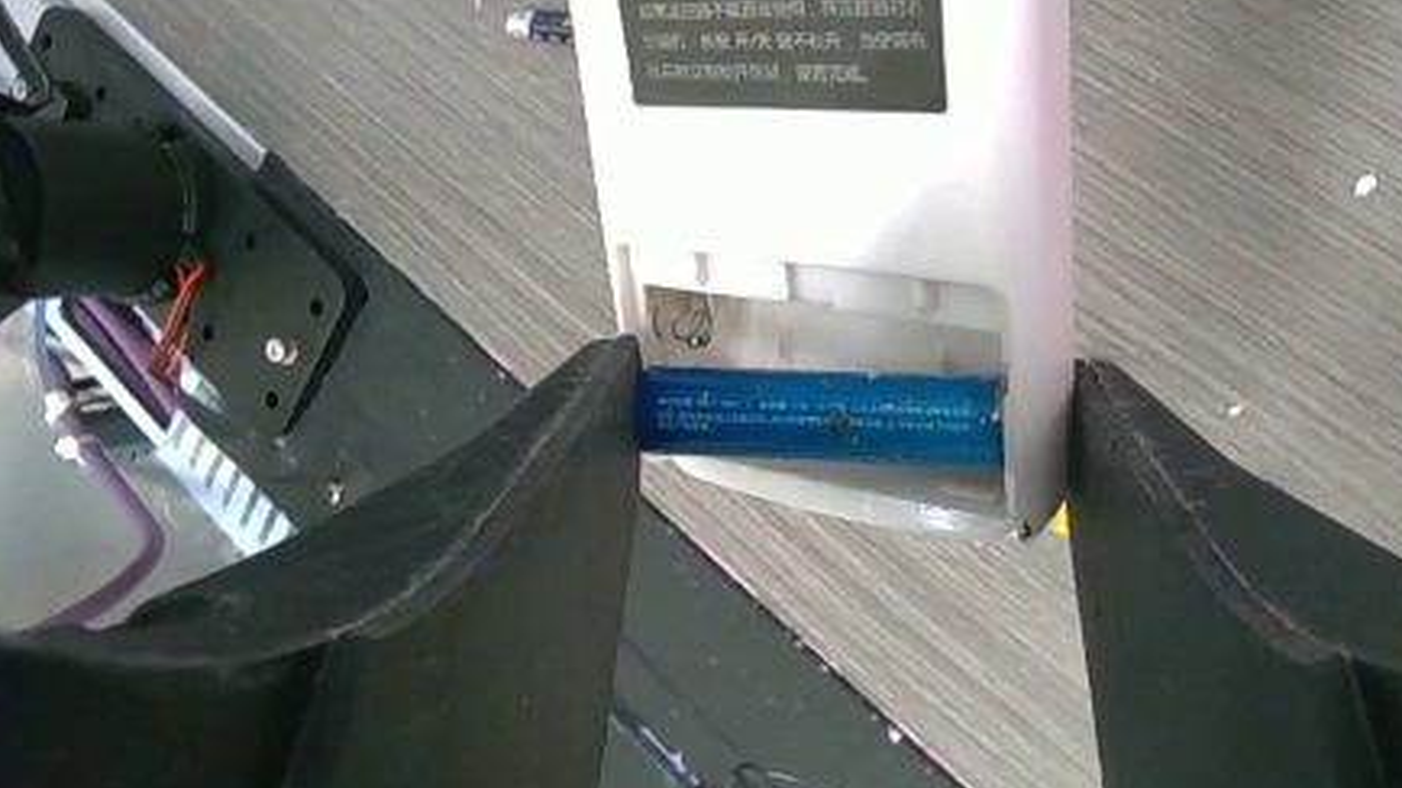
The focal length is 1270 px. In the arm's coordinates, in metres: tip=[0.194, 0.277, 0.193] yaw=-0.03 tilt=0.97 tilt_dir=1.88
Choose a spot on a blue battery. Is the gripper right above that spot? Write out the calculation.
Blue battery: at (770, 414)
Going straight down, the gripper lands at: (856, 381)
Error right in the image: about -0.002 m
Error up in the image: about -0.002 m
Image right, in the arm's axes = (cos(yaw), sin(yaw)) = (cos(-0.03), sin(-0.03)) = (1.000, -0.030)
Image up, in the arm's axes = (-sin(yaw), cos(yaw)) = (0.030, 1.000)
Move = error right * image right + error up * image up = -0.002 * (1.000, -0.030) + (-0.002) * (0.030, 1.000) = (-0.002, -0.002) m
Goal = tip + move = (0.194, 0.277) + (-0.002, -0.002) = (0.192, 0.275) m
Length of the move = sqrt((-0.002)^2 + (-0.002)^2) = 0.003 m
Lined up (within 0.02 m)? 0.003 < 0.02, so yes
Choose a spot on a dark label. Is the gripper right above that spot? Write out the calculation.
Dark label: at (715, 33)
Going straight down, the gripper lands at: (856, 381)
Error right in the image: about -0.003 m
Error up in the image: about 0.037 m
Image right, in the arm's axes = (cos(yaw), sin(yaw)) = (cos(-0.03), sin(-0.03)) = (1.000, -0.030)
Image up, in the arm's axes = (-sin(yaw), cos(yaw)) = (0.030, 1.000)
Move = error right * image right + error up * image up = -0.003 * (1.000, -0.030) + 0.037 * (0.030, 1.000) = (-0.002, 0.037) m
Goal = tip + move = (0.194, 0.277) + (-0.002, 0.037) = (0.192, 0.314) m
Length of the move = sqrt((-0.002)^2 + 0.037^2) = 0.037 m
Lined up (within 0.02 m)? 0.037 >= 0.02, so no
